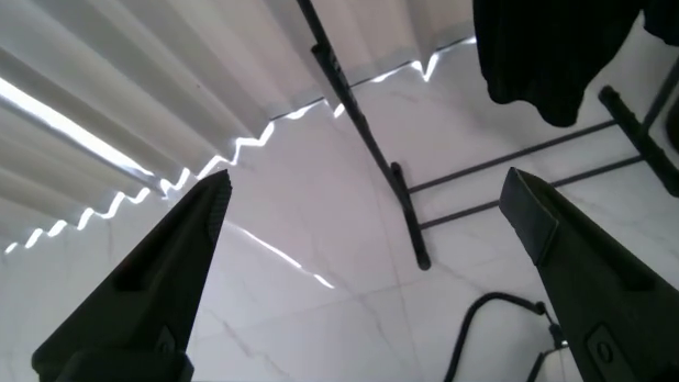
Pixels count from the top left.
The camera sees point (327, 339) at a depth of 113 cm.
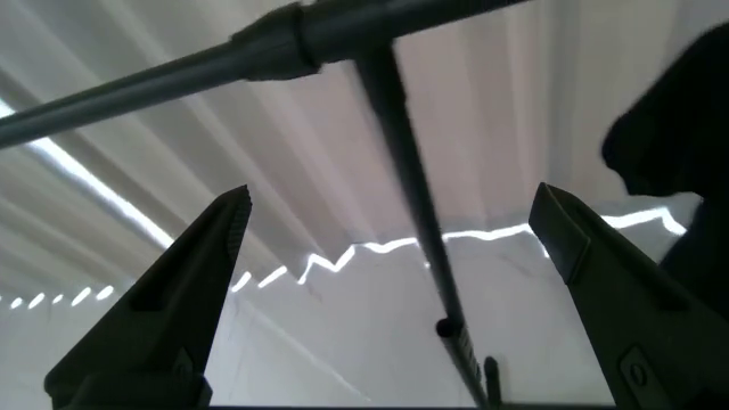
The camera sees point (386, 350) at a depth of 122 cm.
